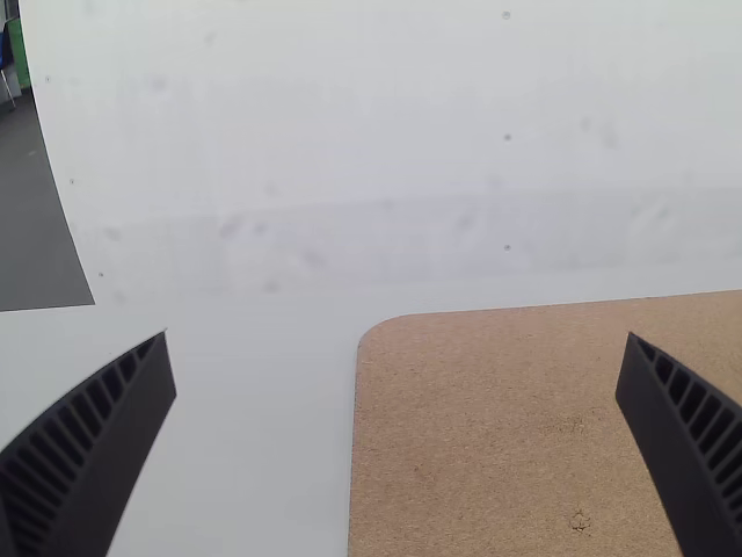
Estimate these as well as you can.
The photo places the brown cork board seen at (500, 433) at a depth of 360 mm.
